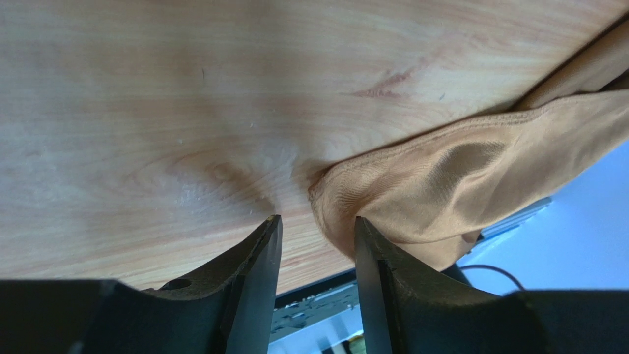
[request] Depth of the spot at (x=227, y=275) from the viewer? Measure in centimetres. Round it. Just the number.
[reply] 8
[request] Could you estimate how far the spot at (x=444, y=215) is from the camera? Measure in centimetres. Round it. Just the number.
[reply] 20
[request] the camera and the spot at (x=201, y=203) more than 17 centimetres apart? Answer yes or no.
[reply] No.
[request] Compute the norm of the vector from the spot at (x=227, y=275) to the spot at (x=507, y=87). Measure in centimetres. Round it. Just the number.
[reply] 16
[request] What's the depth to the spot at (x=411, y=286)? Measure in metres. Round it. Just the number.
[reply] 0.07
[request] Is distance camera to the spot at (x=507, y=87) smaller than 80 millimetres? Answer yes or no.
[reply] No.
